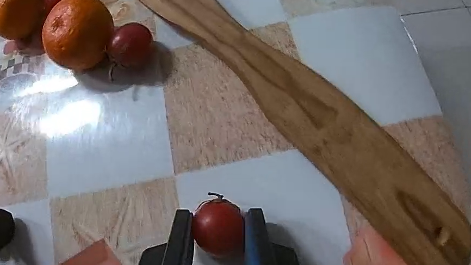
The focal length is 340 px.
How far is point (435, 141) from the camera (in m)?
0.128
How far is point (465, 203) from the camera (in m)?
0.117
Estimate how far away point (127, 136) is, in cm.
15.2
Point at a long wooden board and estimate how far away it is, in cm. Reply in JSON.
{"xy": [252, 53], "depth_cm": 14.2}
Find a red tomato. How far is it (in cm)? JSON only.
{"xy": [218, 228], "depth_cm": 11.3}
